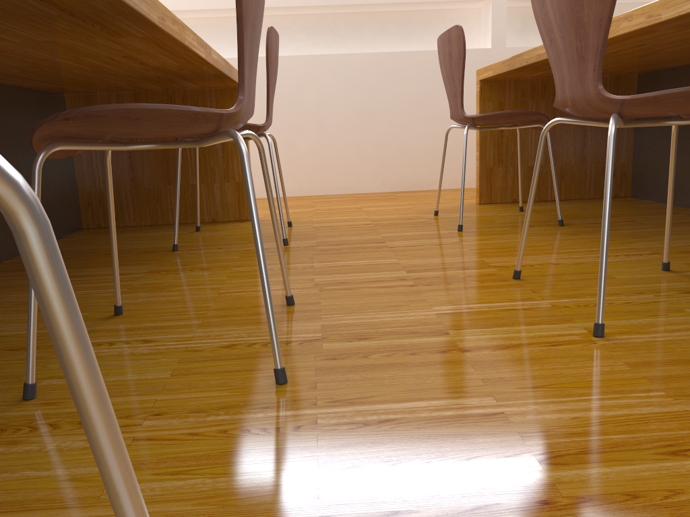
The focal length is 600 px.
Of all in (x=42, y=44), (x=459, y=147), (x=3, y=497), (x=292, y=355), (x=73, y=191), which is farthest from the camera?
(x=459, y=147)

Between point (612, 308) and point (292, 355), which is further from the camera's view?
point (612, 308)

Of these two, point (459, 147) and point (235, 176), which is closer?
point (235, 176)

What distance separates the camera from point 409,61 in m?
3.40

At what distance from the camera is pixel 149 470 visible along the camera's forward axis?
0.66 meters

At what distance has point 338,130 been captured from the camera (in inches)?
136

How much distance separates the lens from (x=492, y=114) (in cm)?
203

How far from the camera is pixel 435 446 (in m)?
0.68

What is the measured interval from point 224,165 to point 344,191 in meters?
1.13

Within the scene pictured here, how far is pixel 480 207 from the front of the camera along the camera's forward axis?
2697 millimetres

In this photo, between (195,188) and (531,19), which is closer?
(195,188)

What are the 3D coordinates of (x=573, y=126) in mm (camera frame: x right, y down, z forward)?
(1046, -603, 2733)

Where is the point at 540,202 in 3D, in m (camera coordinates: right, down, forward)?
(0.90, -0.26, 2.75)

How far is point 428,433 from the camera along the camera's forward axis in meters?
0.71

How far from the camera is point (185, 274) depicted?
1605 millimetres

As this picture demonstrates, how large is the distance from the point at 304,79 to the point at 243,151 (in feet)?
8.79

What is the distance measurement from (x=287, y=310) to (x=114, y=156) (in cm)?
161

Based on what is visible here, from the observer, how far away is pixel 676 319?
1.07 metres

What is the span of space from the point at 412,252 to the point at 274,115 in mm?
1942

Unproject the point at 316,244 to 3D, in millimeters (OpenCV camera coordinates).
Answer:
(-94, -48, 1964)

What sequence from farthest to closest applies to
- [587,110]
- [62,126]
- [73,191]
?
[73,191]
[587,110]
[62,126]

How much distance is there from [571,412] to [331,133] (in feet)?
9.46

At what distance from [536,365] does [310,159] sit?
273 cm
